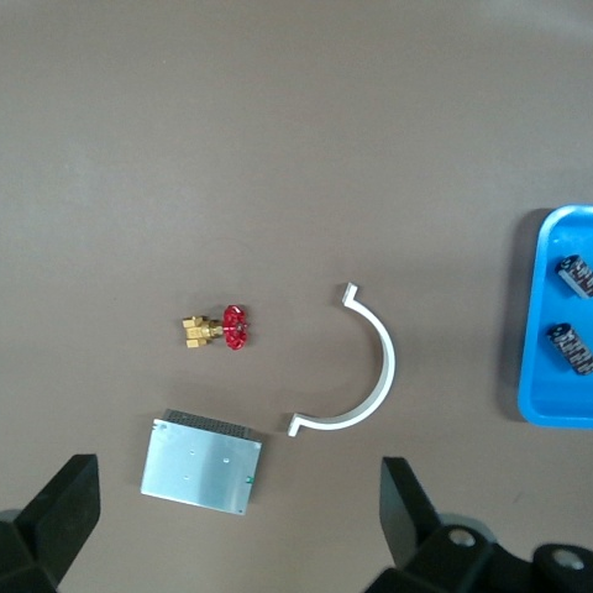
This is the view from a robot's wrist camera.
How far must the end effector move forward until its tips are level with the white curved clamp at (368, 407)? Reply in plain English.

Roughly 40.1cm.

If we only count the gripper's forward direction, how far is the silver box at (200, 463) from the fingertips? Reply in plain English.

Approximately 39.2cm.

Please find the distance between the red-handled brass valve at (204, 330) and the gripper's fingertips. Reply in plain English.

roughly 40.2cm

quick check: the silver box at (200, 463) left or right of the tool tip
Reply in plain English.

The silver box at (200, 463)? left.

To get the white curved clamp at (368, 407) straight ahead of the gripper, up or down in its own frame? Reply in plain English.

Shift down.

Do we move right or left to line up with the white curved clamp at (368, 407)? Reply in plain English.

I'm going with right.

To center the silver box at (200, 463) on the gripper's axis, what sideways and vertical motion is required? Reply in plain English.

It's 7.2cm to the left and 16.6cm down in the gripper's frame.

